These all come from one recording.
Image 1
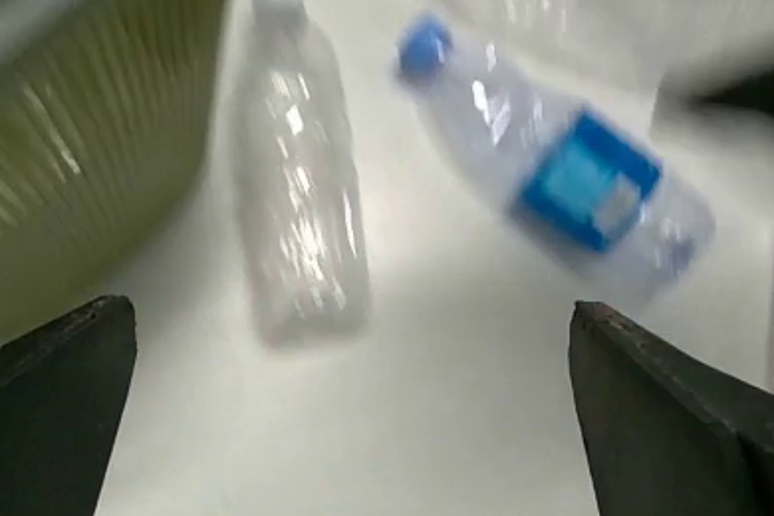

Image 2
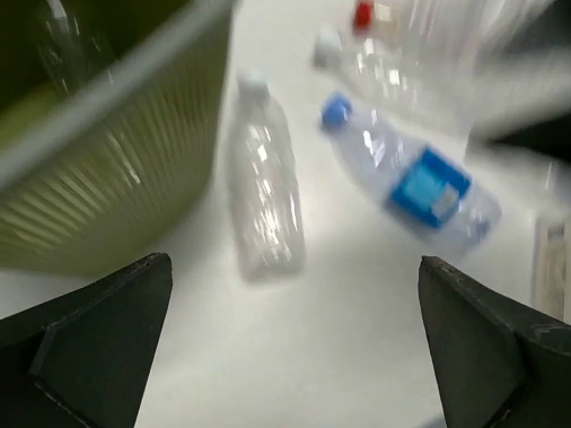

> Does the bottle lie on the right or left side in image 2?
right
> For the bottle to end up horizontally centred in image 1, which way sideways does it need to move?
left
